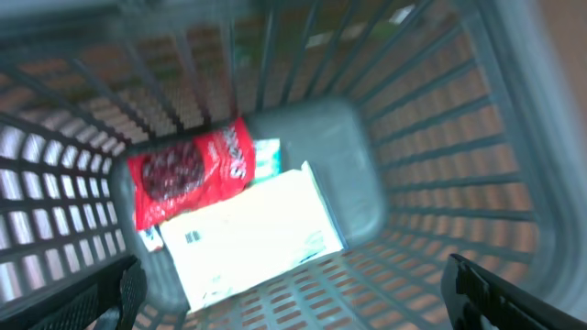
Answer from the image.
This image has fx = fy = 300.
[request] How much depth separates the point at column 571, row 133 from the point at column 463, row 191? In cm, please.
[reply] 10.1 centimetres.
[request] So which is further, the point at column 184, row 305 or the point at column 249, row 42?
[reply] The point at column 184, row 305.
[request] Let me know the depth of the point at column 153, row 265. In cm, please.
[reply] 38.5 centimetres.
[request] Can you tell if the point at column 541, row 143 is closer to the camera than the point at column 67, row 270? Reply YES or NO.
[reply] YES.
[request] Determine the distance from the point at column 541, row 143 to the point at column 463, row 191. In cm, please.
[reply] 9.8 centimetres.
